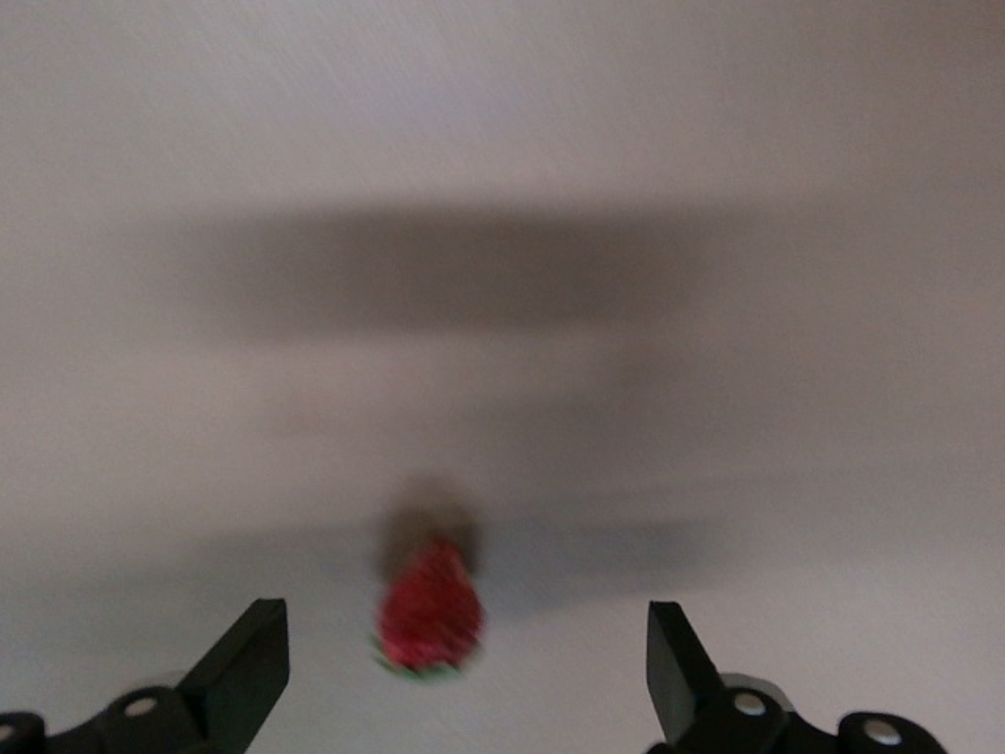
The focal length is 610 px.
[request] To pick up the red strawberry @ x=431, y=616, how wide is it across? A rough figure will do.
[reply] 3 centimetres
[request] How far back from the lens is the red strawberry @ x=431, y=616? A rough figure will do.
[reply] 17 centimetres
